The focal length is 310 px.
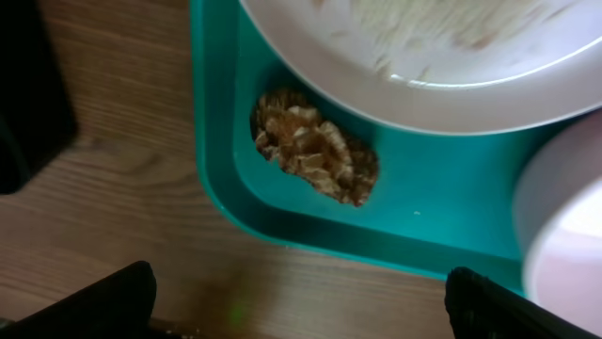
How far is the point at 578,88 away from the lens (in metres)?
0.120

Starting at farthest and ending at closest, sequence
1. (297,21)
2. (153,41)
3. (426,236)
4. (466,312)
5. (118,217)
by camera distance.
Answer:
(118,217) → (426,236) → (153,41) → (297,21) → (466,312)

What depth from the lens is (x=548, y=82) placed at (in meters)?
0.123

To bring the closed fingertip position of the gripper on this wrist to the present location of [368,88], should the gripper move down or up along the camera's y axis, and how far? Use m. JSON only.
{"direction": "up", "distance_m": 0.070}

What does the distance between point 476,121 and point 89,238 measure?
276mm

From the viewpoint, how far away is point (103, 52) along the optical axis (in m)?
0.156

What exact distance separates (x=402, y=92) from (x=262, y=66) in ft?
0.216

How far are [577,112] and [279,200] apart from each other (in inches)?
5.67

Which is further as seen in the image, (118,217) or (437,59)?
(118,217)

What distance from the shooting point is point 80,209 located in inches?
8.78

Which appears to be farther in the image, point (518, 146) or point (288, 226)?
point (288, 226)

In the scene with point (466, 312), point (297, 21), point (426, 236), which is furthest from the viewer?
point (426, 236)

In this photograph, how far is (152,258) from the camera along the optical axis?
23.9 cm

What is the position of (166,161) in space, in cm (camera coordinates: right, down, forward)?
(-8.4, -0.6, 18.8)

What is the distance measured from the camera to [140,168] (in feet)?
0.635

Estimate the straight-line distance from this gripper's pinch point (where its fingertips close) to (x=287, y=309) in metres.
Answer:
0.169

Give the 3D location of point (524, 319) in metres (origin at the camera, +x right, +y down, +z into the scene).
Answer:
(0.047, 0.031, 0.064)

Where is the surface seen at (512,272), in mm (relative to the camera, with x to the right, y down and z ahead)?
(124, 60, 178)

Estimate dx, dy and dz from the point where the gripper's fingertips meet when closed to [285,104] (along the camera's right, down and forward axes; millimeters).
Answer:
(-7, -64, 46)

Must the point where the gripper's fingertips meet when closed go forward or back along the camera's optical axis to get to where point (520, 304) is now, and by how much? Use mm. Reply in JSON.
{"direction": "back", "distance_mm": 27}

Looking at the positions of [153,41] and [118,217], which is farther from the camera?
[118,217]

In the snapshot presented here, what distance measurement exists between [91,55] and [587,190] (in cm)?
22.4

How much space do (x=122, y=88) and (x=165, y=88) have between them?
0.025m

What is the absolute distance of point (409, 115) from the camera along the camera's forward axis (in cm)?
13.1

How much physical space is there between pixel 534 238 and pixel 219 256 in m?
0.189

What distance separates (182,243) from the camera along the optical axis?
22.4 cm

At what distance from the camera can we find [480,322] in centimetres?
7.9
